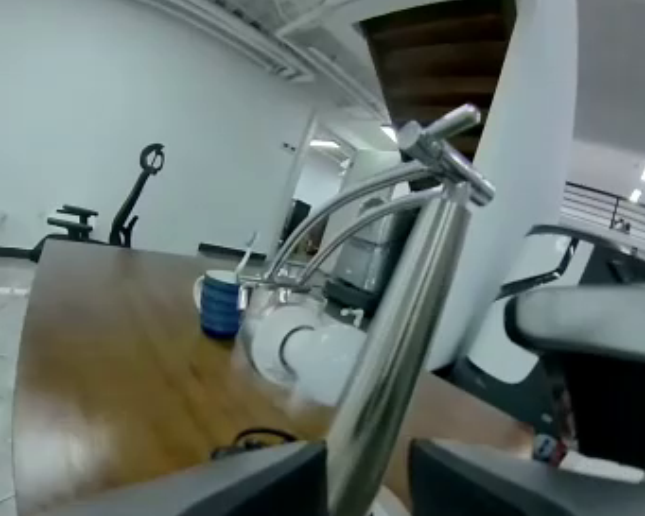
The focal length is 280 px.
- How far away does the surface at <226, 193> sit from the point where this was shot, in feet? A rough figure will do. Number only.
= 10
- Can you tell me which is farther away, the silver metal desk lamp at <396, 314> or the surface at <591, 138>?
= surface at <591, 138>
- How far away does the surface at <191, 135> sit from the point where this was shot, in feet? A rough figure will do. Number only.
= 9
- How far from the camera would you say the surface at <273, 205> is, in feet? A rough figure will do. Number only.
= 12
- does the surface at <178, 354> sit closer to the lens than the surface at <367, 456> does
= no
